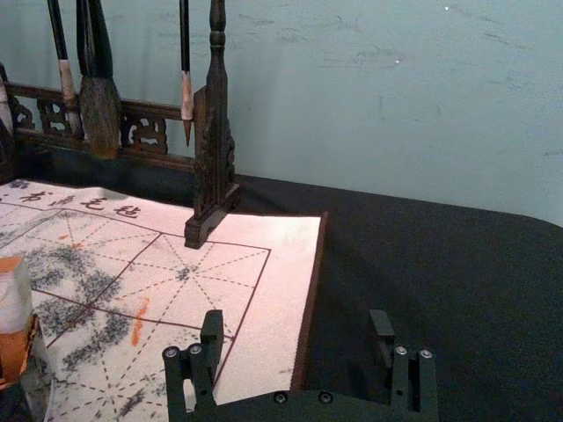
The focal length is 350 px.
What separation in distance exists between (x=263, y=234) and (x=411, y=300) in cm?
13.4

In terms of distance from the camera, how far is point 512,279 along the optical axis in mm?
284

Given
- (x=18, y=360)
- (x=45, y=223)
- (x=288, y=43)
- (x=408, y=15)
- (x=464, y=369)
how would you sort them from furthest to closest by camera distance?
1. (x=288, y=43)
2. (x=408, y=15)
3. (x=45, y=223)
4. (x=464, y=369)
5. (x=18, y=360)

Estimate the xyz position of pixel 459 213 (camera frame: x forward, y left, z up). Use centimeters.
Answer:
(38.9, -20.3, -0.2)

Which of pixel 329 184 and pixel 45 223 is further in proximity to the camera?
pixel 329 184

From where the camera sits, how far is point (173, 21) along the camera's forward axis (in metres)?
0.391

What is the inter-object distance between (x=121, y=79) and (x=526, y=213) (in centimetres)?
51.3

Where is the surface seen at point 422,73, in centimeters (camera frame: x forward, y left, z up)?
(36.0, -15.0, 14.4)

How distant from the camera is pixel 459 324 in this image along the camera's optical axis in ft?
0.769

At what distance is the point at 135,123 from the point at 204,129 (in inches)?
3.19

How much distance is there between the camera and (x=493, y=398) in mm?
188

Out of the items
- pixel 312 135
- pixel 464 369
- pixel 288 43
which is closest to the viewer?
pixel 464 369

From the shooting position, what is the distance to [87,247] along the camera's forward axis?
27.8 centimetres

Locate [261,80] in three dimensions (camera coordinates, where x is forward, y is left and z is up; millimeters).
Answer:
(394, 20, 149)

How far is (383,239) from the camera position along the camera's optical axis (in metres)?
0.325

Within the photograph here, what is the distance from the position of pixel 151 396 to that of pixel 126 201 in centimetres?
22.2

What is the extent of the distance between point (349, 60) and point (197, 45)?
6.88 inches

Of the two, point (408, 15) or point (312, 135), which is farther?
point (312, 135)

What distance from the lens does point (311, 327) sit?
22.4 cm

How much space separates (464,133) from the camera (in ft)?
1.234

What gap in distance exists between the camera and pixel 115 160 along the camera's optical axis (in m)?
0.447

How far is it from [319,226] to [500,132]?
0.230 m

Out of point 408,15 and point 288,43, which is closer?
point 408,15
